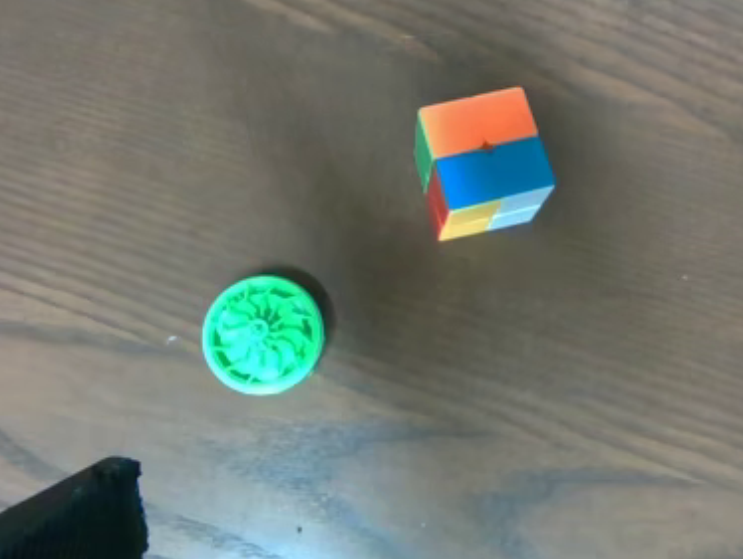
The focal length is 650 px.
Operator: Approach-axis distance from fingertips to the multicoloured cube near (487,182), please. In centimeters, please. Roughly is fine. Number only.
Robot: 19
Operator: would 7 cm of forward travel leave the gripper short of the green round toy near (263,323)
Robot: yes
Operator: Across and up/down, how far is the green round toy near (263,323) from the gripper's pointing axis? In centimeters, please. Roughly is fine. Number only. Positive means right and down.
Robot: -8, 7
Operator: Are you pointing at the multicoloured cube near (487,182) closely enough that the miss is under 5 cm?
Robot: yes
